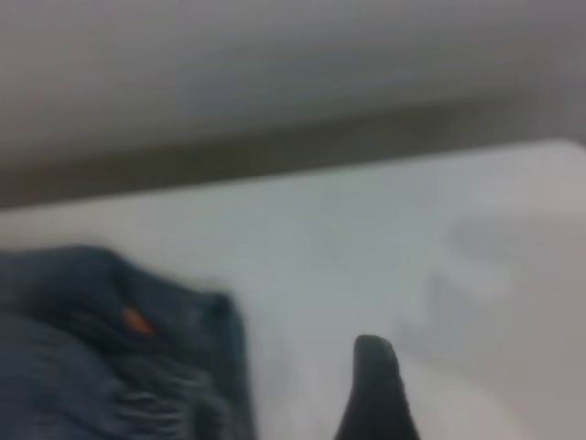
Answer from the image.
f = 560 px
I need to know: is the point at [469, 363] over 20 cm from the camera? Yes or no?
yes
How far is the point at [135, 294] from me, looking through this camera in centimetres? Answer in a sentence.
It's 43.2 cm away.
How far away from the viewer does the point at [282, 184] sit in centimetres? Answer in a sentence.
I'd say 44.1 cm.
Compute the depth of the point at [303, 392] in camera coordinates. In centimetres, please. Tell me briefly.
Roughly 41.7 cm from the viewpoint.
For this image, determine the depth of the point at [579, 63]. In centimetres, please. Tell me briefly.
About 44.9 cm.
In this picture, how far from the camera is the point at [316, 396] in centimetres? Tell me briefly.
Approximately 41.5 cm.
